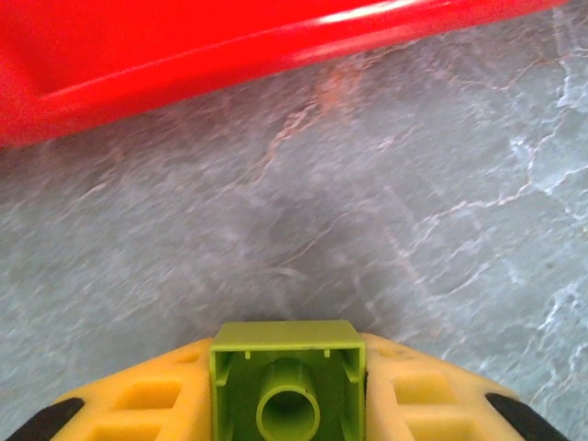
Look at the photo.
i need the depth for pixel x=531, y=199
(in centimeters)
9.8 centimetres

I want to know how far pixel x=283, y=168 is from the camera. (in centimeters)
9.8 centimetres

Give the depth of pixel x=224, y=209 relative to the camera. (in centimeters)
9.8 centimetres

